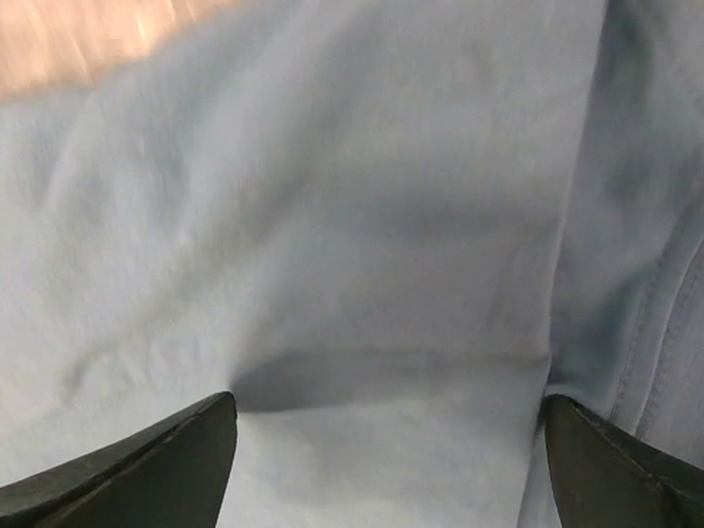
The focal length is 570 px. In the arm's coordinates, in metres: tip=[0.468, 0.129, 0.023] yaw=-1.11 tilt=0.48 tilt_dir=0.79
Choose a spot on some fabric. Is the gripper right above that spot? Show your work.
Fabric: at (394, 217)
Spot straight below the gripper: (389, 403)
Gap right in the image ≈ 0.002 m
Gap up in the image ≈ 0.049 m
Image right, in the arm's axes = (cos(yaw), sin(yaw)) = (cos(-1.11), sin(-1.11)) = (0.445, -0.896)
Image up, in the arm's axes = (-sin(yaw), cos(yaw)) = (0.896, 0.445)
Move = gap right × image right + gap up × image up = 0.002 × (0.445, -0.896) + 0.049 × (0.896, 0.445) = (0.045, 0.020) m
New position = tip + move = (0.468, 0.129) + (0.045, 0.020) = (0.513, 0.149) m
Length of the move = √(0.045² + 0.020²) = 0.049 m
Lined up (within 0.02 m)? 0.049 ≥ 0.02, so no
